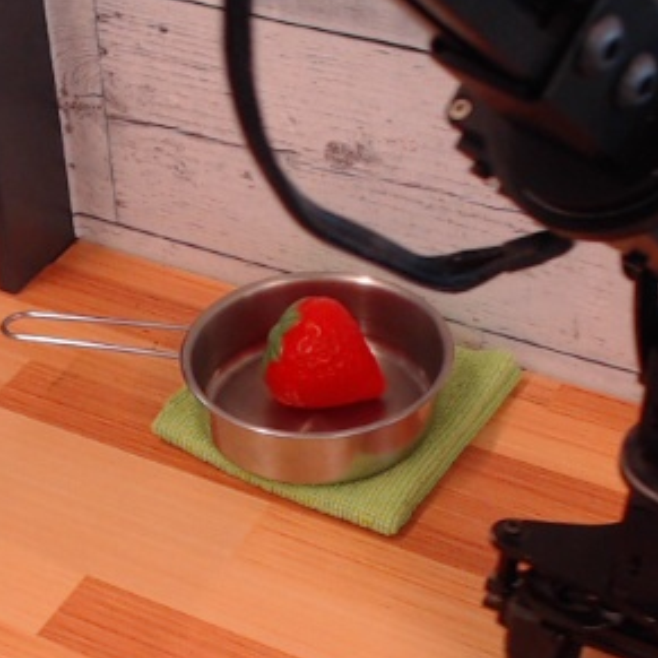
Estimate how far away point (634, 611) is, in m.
0.373
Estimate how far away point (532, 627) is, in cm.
39.3
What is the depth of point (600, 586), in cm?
38.0
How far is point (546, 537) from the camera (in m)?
0.396
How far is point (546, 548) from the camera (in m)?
0.392
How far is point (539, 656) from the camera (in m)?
0.399
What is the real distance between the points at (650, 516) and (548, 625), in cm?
5.4
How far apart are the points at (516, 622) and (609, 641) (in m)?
0.027
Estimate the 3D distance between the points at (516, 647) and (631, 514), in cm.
6.3
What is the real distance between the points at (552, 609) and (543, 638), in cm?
0.9
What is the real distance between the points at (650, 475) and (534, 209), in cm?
11.3
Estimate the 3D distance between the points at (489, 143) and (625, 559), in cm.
13.9
